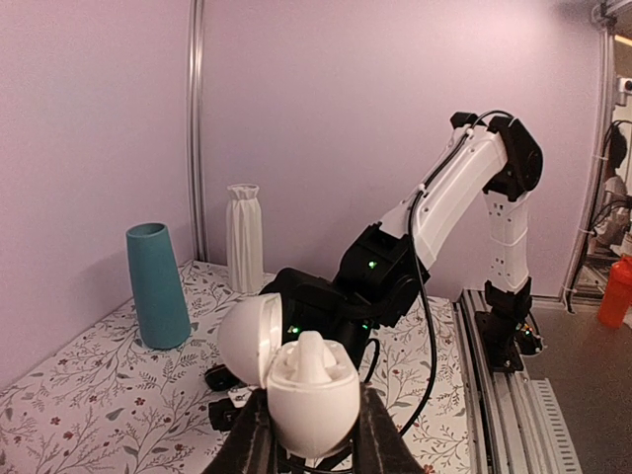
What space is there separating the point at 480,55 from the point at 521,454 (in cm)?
76.0

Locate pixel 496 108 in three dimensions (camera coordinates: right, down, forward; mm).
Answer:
(412, -279, 644)

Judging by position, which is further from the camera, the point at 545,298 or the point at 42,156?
the point at 545,298

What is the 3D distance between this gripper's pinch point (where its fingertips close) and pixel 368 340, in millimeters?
274

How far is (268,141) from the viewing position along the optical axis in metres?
0.813

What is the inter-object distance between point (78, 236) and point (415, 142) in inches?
28.89

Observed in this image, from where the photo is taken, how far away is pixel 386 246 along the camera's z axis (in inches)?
13.11

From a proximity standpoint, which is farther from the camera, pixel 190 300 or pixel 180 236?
pixel 180 236

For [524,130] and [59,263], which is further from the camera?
[59,263]

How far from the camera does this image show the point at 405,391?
18.54 inches

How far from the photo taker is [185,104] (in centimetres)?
80.6

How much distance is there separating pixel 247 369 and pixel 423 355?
21.61 inches

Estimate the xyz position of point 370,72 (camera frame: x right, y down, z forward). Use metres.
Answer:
(0.132, -0.363, 0.698)

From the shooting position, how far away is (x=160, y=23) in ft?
2.092

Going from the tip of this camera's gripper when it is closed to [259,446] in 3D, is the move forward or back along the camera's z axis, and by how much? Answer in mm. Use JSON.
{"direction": "back", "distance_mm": 27}

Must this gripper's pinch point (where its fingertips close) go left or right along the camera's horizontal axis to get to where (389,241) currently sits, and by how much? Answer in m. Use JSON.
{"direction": "right", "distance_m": 0.077}

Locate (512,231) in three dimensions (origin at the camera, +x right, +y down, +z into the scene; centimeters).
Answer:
(29.2, -0.1, 43.4)

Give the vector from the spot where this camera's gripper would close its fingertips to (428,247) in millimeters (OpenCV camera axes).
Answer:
(116, -37, 232)

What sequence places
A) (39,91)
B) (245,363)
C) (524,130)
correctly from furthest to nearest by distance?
(39,91) → (524,130) → (245,363)

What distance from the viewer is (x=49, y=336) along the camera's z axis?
0.468m

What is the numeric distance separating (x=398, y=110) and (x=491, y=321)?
0.491 metres

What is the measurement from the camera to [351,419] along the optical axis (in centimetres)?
7.4

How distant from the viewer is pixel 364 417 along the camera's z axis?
0.256 feet

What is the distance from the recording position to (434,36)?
2.075ft

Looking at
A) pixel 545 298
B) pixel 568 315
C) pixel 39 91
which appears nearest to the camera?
pixel 39 91

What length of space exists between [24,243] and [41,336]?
0.172 m

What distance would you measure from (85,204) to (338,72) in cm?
61.3
